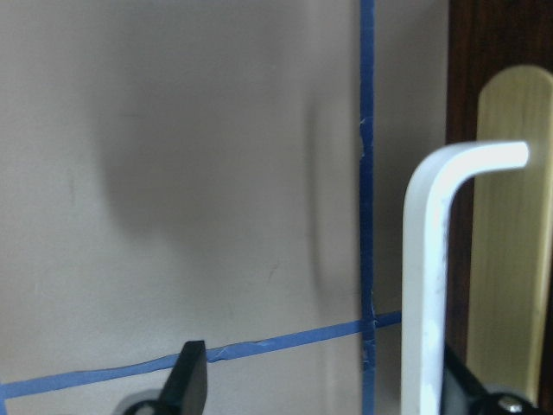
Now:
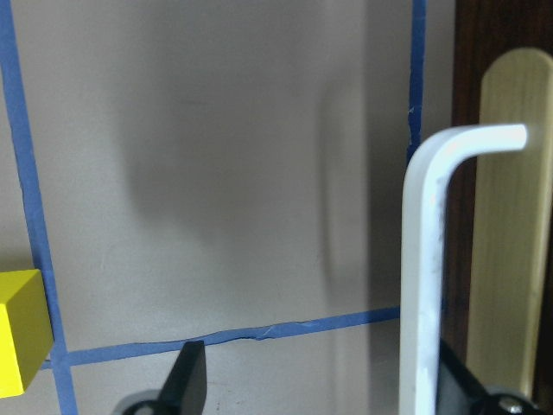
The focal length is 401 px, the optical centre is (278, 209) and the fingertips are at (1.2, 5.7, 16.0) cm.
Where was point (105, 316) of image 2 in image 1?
[42, 343]
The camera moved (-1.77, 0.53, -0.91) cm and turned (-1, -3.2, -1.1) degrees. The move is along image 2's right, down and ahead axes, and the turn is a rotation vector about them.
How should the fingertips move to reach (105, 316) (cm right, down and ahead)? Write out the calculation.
Same point in image 1: (42, 343)
Lens distortion: small
Corrected for the turn = (42, 343) rotated by (1, 3.2, 1.1) degrees = (70, 327)
Shift in x = 70 - 105 = -35 px
Pixels from centre = 70 - 278 = -208 px
Depth = (focal length · move right - pixels from centre · move ahead) / shift = (401 · (-1.77) - (-208) · (-0.91)) / (-35) = (-709.77 - 189.28) / (-35) = -899.05 / (-35) = 25.7 cm
Right of the camera = (x - centre x) · depth / focal length = (105 - 278) · 25.7 / 401 = -11.1 cm
Down from the camera = (y - centre y) · depth / focal length = (316 - 209) · 25.7 / 401 = 6.9 cm
Offset = (right, down, depth) - fingertips = (-11.1, 6.9, 25.7) - (1.2, 5.7, 16.0) = (-12.3, 1.2, 9.7) cm
Would the fingertips close on that exact spot? no
